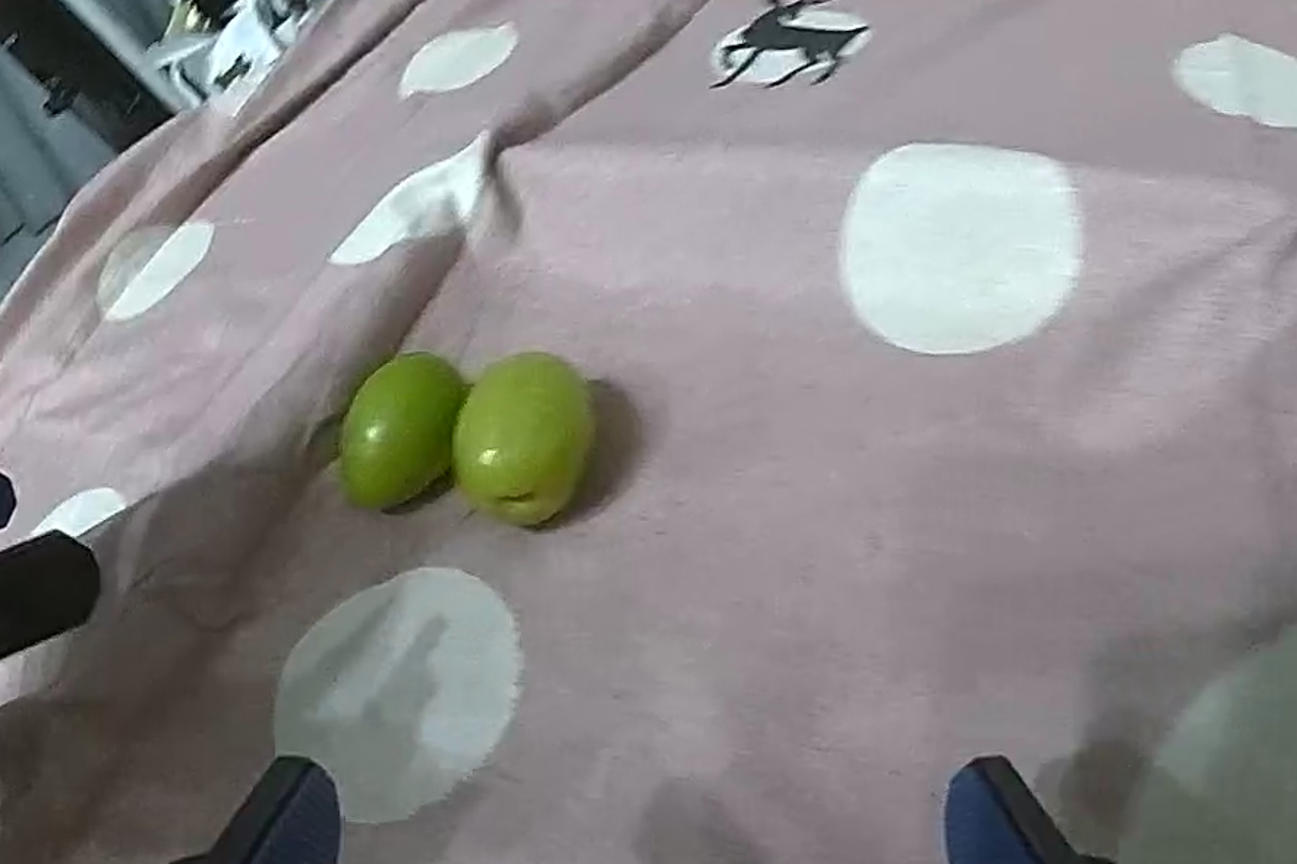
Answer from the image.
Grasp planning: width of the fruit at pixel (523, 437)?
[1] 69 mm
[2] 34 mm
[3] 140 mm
[2] 34 mm
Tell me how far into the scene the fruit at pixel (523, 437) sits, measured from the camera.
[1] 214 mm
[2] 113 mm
[1] 214 mm
